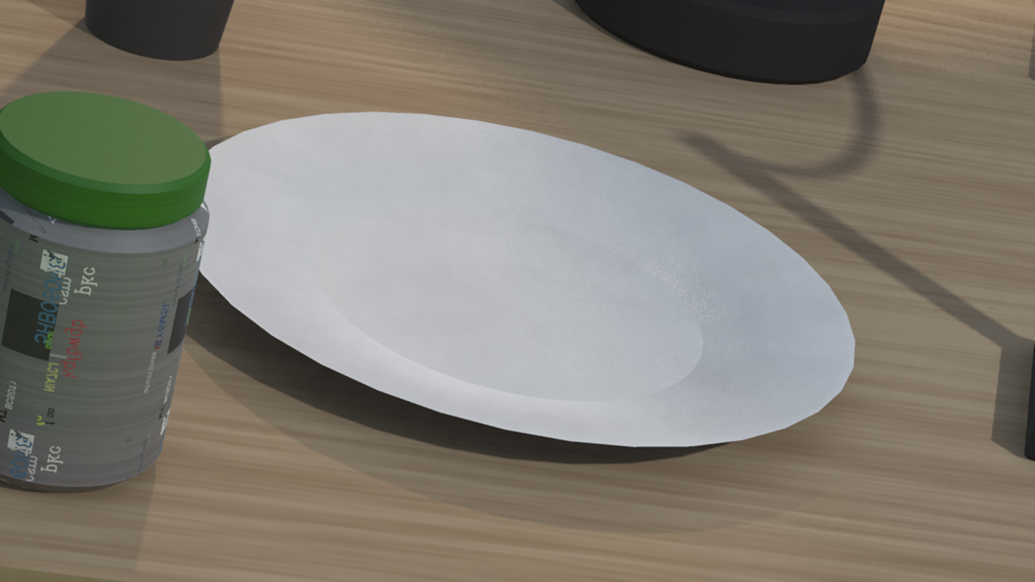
Query: So how far away from us is the plate at 520,280 in this picture? Use a full sentence.
Result: The camera sees the plate at 520,280 at a depth of 45.7 inches.
Query: Depth of point 519,424 from the viewer? Use a full sentence.
Result: The distance between the lens and point 519,424 is 40.8 inches.
Query: Answer this for the image: point 329,240 closer to the camera than the jar at 93,284?
Result: no
Query: between point 69,4 and point 495,310 which is further from camera
Use a full sentence.
Result: Depth comparison of point 69,4 and point 495,310: the farther is point 69,4.
Query: Tell me the distance from the camera to point 918,42. Use a full sentence.
Result: Point 918,42 sits 59.0 inches from the camera.
